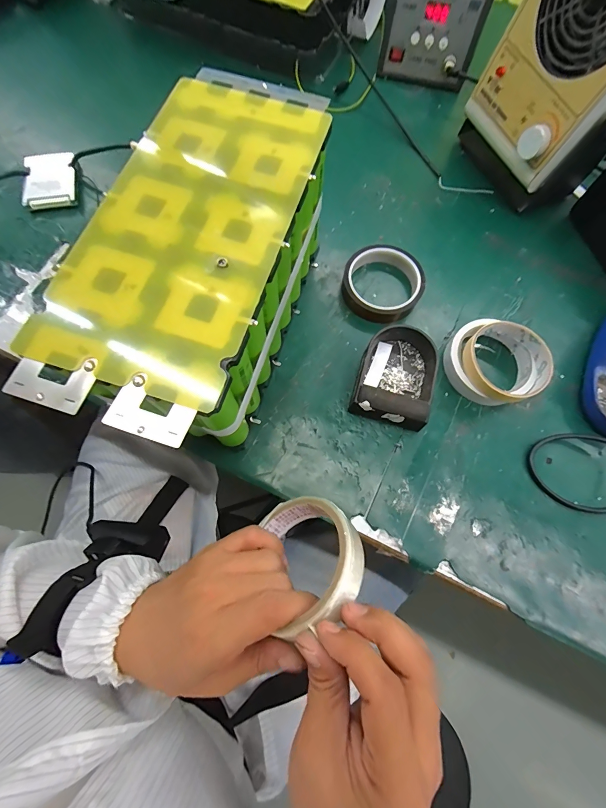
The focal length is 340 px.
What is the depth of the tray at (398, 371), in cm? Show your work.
Opposite edges: (410, 326), (384, 421)
Real size ≈ 10.3 cm
Size in pixels = sqrt((410 - 384)^2 + (421 - 326)^2) = 98 px
Depth = focal length * real size / size in pixels = 340 * 10.3 / 98 = 35.7 cm
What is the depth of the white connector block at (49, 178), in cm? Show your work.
Opposite edges: (49, 153), (49, 209)
Real size ≈ 7.2 cm
Size in pixels = 209 - 153 = 56 px
Depth = focal length * real size / size in pixels = 340 * 7.2 / 56 = 43.7 cm
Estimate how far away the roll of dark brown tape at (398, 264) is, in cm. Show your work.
Opposite edges: (341, 284), (425, 284)
Real size ≈ 9.8 cm
Size in pixels = 425 - 341 = 84 px
Depth = focal length * real size / size in pixels = 340 * 9.8 / 84 = 39.7 cm
